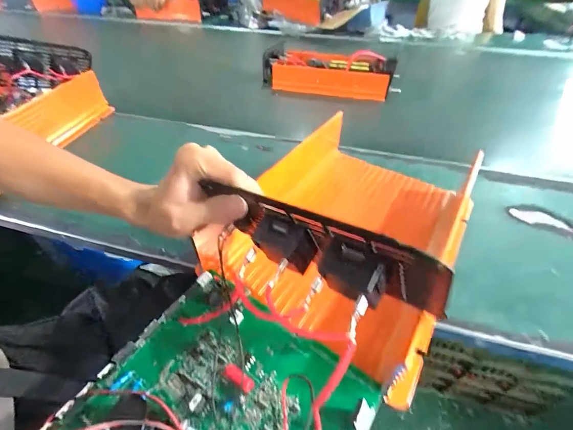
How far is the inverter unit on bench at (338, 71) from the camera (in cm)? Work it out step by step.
Opposite edges: (262, 64), (394, 76)
Physical size ≈ 31.3 cm
Size in pixels = sqrt((394 - 262)^2 + (76 - 64)^2) = 133 px
Focal length ≈ 290 px
Depth = focal length * physical size / size in pixels = 290 * 31.3 / 133 = 68.2 cm
